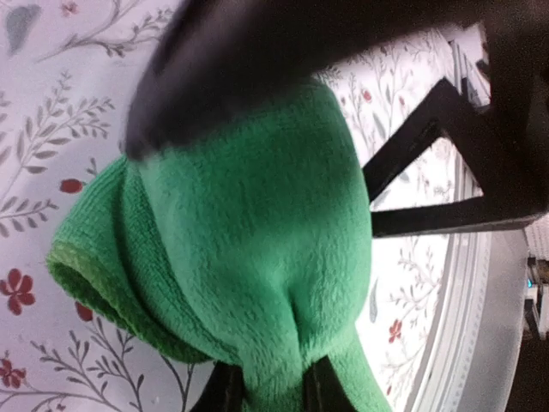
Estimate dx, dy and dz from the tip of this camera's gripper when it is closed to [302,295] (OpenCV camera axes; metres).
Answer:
(0.007, -0.028, -0.022)

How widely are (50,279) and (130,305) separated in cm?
5.3

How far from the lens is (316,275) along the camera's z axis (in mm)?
72

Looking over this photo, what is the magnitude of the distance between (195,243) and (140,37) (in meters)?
0.119

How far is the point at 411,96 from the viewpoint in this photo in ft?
0.837

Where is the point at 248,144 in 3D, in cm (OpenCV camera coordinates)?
(-0.6, -1.3, 6.7)

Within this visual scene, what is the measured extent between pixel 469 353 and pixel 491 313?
0.094 metres

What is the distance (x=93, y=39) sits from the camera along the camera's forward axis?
10.7 centimetres

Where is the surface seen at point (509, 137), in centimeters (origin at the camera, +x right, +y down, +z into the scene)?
(8.7, -2.3, 8.1)

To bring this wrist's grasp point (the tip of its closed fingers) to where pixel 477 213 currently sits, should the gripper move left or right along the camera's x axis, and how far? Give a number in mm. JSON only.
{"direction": "right", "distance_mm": 72}

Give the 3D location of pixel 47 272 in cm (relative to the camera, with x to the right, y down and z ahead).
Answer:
(-8.7, 2.7, 8.8)

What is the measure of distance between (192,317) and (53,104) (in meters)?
0.105

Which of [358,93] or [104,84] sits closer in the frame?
[104,84]

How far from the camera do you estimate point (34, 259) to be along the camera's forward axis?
86mm

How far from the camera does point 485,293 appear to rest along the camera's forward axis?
0.995 ft

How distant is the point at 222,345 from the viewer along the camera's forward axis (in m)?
0.066

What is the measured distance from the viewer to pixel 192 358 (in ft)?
0.253

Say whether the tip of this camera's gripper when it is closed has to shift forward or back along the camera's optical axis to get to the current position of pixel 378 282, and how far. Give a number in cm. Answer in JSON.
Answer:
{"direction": "forward", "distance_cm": 9.1}

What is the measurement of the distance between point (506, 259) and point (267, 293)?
0.519m

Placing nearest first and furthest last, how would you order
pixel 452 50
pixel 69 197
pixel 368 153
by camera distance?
1. pixel 69 197
2. pixel 368 153
3. pixel 452 50

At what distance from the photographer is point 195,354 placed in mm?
76

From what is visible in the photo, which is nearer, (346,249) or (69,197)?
(346,249)

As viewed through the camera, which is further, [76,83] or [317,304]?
[76,83]

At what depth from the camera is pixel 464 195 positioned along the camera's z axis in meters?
0.295

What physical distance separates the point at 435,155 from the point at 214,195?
0.269 m

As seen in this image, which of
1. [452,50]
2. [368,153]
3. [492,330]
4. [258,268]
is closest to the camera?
[258,268]

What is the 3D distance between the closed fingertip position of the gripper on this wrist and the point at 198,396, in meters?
0.053
